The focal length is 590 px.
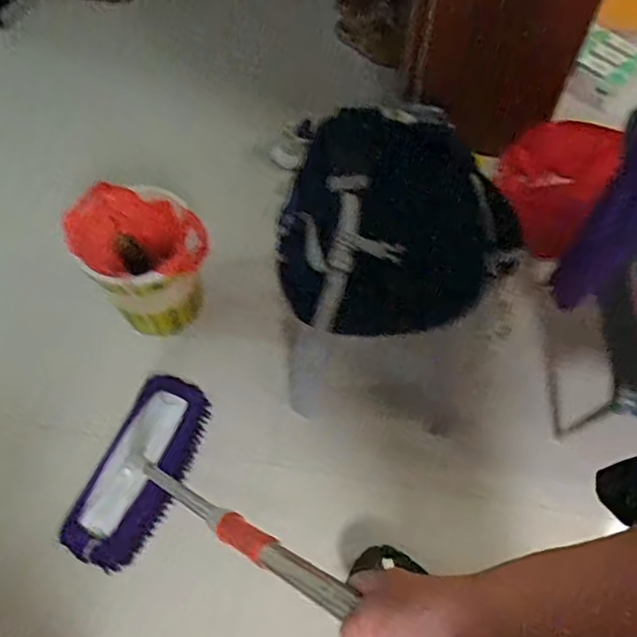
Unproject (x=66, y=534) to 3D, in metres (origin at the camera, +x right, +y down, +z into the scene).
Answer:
(-0.486, 0.416, 1.137)

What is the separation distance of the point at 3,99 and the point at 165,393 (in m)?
1.582

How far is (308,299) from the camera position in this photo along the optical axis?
2.871 feet

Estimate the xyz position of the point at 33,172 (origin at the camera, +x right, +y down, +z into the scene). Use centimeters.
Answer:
(-108.4, -55.6, 224.8)

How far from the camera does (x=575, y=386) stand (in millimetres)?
1313

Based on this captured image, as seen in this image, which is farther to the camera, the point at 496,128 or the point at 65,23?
the point at 65,23

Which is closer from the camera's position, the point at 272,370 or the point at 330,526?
the point at 330,526

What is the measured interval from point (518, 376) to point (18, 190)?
1965mm

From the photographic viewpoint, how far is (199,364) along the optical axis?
135.2 centimetres

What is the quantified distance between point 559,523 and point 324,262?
0.758 metres

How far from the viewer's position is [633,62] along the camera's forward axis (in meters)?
1.739

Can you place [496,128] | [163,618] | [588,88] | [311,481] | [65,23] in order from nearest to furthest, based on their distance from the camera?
[163,618], [311,481], [496,128], [588,88], [65,23]

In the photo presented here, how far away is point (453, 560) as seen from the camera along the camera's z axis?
1.160 metres

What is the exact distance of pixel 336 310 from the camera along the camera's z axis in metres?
0.858

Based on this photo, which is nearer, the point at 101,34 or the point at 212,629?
the point at 212,629

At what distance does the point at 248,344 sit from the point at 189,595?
0.548 m

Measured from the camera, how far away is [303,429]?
50.52 inches

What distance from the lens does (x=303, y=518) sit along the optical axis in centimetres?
121.3

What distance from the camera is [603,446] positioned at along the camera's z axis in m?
1.277

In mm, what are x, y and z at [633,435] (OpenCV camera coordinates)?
(671, 249, 1258)

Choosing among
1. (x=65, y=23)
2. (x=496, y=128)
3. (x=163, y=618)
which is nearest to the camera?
(x=163, y=618)

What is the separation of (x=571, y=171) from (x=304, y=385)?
2.687 feet

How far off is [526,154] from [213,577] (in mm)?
1197
